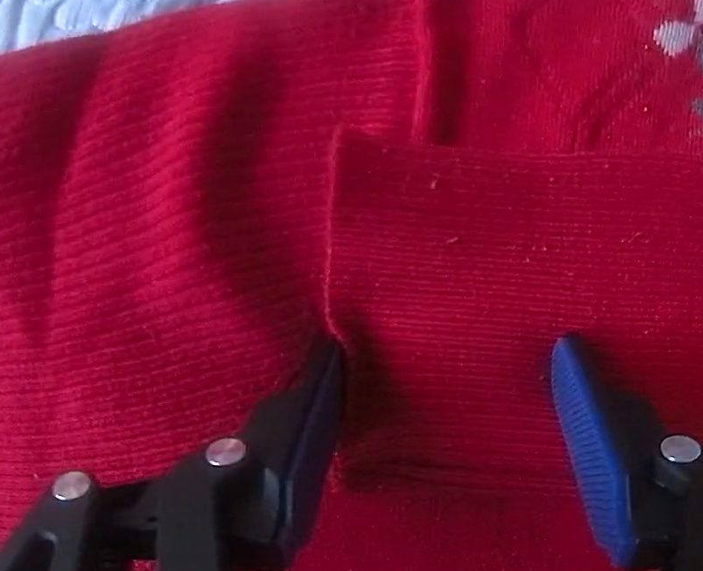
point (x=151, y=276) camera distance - 123 mm
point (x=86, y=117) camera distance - 131 mm
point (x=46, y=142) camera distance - 129 mm
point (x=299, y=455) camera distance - 84 mm
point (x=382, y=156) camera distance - 117 mm
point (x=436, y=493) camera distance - 117 mm
